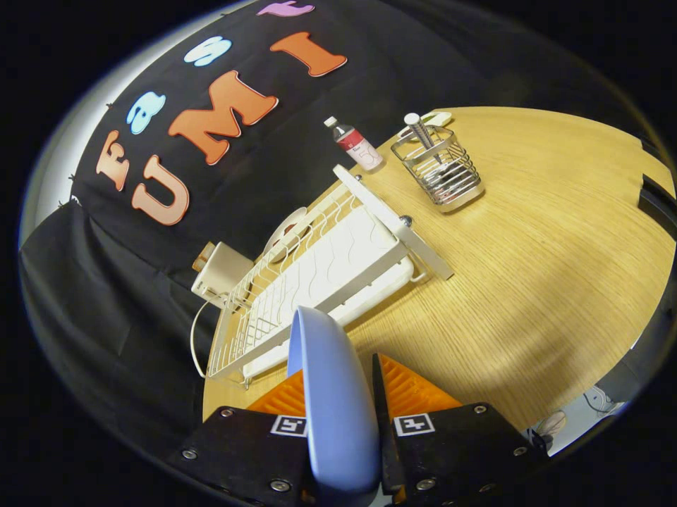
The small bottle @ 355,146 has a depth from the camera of 0.456 m.
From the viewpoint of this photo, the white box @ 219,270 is 0.549 m away.
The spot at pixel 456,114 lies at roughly 0.485 m from the camera.
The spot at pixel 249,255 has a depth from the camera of 0.903 m.
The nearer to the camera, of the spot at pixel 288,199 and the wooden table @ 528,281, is the wooden table @ 528,281.
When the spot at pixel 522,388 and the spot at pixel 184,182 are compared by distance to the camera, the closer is the spot at pixel 522,388.
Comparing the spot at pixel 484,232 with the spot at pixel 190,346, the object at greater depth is the spot at pixel 190,346.
